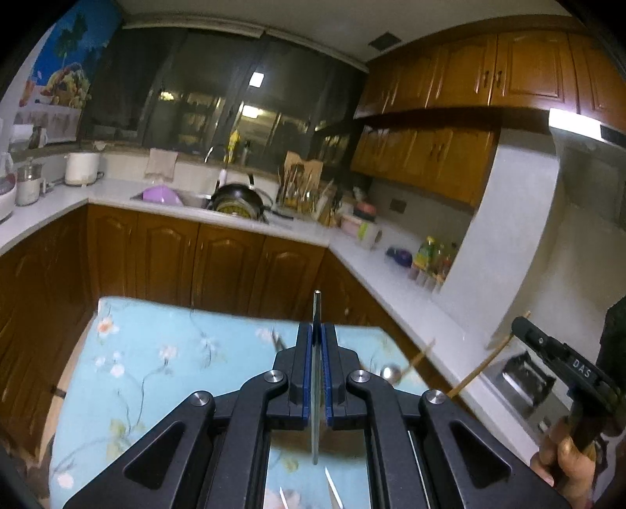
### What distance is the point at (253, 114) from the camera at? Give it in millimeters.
1496 millimeters.

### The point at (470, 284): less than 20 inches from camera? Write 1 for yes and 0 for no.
0

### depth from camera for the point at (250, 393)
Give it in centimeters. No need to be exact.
6 centimeters.

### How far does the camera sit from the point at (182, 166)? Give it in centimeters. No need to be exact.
136 centimeters.

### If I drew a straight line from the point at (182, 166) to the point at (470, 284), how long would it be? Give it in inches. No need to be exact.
71 inches.

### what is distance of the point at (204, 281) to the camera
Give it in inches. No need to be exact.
48 inches.

